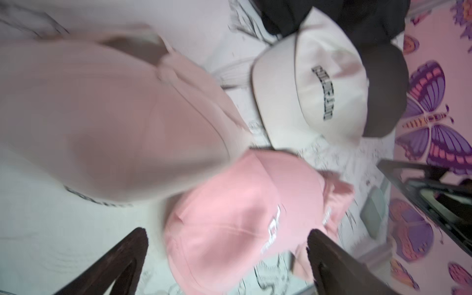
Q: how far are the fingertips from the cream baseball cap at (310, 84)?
264mm
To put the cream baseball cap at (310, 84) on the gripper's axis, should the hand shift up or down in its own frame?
Up
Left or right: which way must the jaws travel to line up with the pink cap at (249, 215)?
Right
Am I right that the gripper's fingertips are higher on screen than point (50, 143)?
No
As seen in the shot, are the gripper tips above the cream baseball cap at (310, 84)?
No
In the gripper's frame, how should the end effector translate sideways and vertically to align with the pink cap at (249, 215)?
25mm to the right, 67mm down
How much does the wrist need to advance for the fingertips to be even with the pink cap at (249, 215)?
73mm
